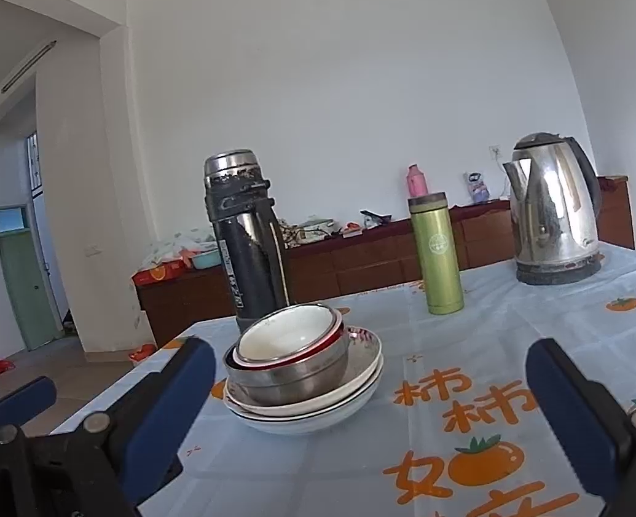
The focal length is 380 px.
[request] How far into the scene is the light blue cloth located at (593, 355), counting from the camera?
[reply] around 29.3 centimetres
[request] Which lies at a shorter distance from the camera: the steel kettle located at (553, 208) or the point at (263, 0)?
[reply] the steel kettle located at (553, 208)
[request] ok so the white bowl located at (288, 335) and the steel bowl located at (294, 375), which one is further away from the camera in this shot
[reply] the white bowl
[request] Next, the distance between the green flask located at (435, 254) and the steel bowl located at (294, 375).
[reply] around 32.2 centimetres
[request] I'd like the distance from the camera to the tall black thermos located at (247, 238).
[reply] around 61.4 centimetres
[request] Checking: how far is the green flask located at (435, 254) from my camera right now?
[reply] around 54.3 centimetres
